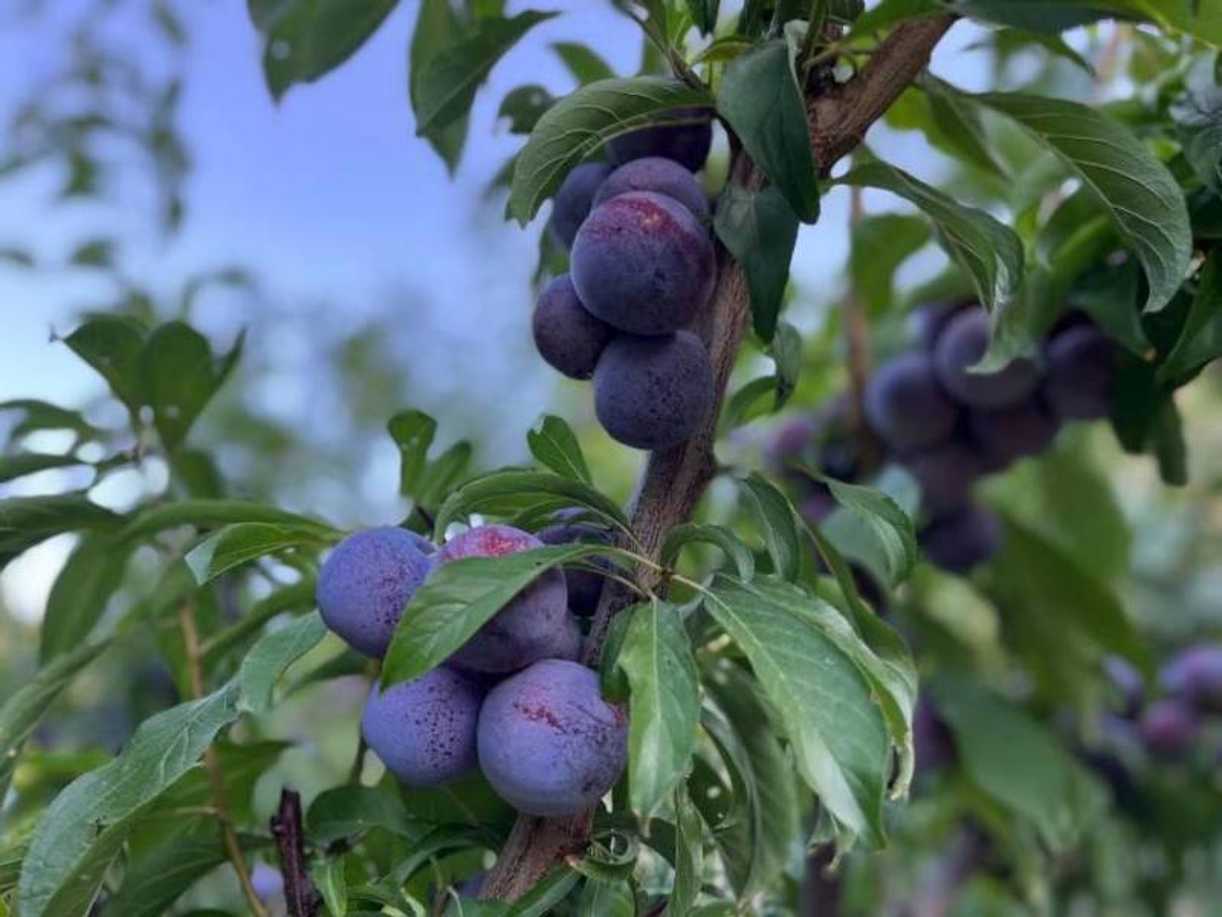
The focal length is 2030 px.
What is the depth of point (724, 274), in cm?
65.0
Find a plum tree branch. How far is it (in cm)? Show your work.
Pixel: (694, 456)
Endpoints: (498, 896), (914, 22)
Span in pixels = sqrt((914 - 498)^2 + (896 - 22)^2) = 968 px
Actual span ≈ 30.7 cm
Depth = focal length * actual span / span in pixels = 2030 * 30.7 / 968 = 64.4 cm
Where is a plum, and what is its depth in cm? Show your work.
Pixel: (552, 740)
Endpoints: (541, 661), (562, 815)
Span in pixels = sqrt((562 - 541)^2 + (815 - 661)^2) = 155 px
Actual span ≈ 4.4 cm
Depth = focal length * actual span / span in pixels = 2030 * 4.4 / 155 = 57.6 cm
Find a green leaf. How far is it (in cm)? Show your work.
Pixel: (814, 696)
Endpoints: (753, 580), (882, 842)
Span in pixels = sqrt((882 - 753)^2 + (842 - 580)^2) = 292 px
Actual span ≈ 7.8 cm
Depth = focal length * actual span / span in pixels = 2030 * 7.8 / 292 = 54.2 cm
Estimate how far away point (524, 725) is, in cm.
56.9
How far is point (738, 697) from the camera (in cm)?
71.8
